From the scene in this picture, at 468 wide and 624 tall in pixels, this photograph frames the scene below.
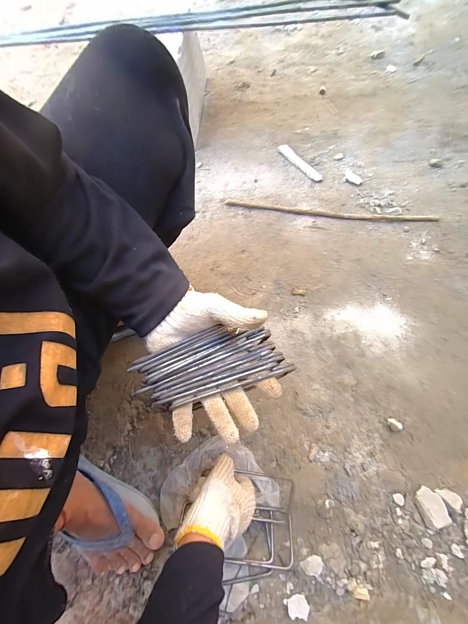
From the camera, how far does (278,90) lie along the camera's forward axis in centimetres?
77.1

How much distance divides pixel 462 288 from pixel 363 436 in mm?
396

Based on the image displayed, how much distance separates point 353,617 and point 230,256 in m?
0.63

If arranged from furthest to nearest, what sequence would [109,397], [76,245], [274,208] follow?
1. [274,208]
2. [109,397]
3. [76,245]

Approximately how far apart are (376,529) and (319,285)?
1.446 ft

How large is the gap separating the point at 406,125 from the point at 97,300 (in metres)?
0.90

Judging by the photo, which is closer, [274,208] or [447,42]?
[274,208]

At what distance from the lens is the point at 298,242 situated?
0.61m

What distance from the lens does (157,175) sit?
0.30 metres

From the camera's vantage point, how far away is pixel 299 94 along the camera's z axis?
2.481ft

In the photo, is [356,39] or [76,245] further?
[356,39]

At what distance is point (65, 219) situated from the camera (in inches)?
9.43

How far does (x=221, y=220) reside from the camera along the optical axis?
2.084 feet

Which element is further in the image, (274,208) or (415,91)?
(415,91)

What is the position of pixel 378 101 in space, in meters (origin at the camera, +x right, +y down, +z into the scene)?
(0.412, -0.599, 0.742)

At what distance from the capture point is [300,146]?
69.4 centimetres

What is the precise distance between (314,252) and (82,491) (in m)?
0.61

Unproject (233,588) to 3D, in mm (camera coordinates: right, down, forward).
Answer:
(-1, 395, 372)

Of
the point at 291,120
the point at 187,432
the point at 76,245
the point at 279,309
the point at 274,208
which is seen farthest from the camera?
the point at 291,120

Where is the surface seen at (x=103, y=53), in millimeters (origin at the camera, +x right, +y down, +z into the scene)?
(-132, -262, 265)

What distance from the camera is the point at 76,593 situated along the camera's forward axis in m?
0.38

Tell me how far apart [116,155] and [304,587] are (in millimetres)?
627

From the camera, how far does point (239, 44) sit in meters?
0.83
